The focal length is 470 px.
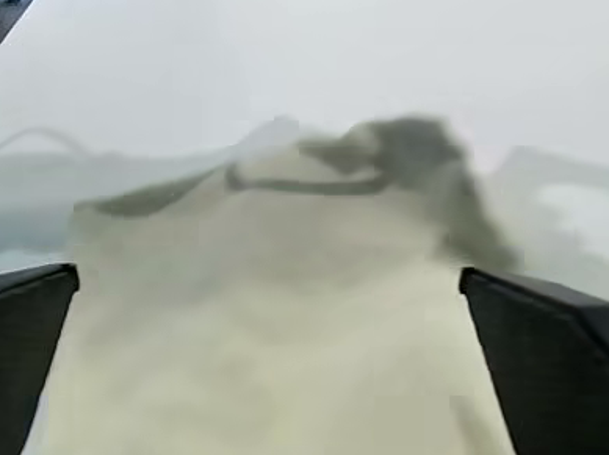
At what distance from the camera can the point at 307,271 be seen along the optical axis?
0.188 metres

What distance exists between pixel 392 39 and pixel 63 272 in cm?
26.9

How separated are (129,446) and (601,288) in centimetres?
17.2

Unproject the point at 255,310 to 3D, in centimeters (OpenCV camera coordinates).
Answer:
(-1.9, 3.2, 17.8)

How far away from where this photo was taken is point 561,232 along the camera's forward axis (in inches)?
7.53

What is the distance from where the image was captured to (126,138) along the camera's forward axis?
0.273 m

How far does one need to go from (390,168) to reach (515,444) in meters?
0.154

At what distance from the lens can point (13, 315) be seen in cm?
7.4

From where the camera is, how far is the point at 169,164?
249 mm

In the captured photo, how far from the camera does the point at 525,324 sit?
0.263ft

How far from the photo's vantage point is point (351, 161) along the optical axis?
0.756 feet

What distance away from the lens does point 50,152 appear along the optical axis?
272 mm

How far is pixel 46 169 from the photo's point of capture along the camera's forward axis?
0.261m

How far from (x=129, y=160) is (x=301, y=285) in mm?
134

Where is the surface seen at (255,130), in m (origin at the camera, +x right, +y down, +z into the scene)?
(-0.027, -0.053, 0.260)

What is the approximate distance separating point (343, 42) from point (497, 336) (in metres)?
0.262

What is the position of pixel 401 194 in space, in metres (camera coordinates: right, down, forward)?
(0.042, -0.014, 0.212)
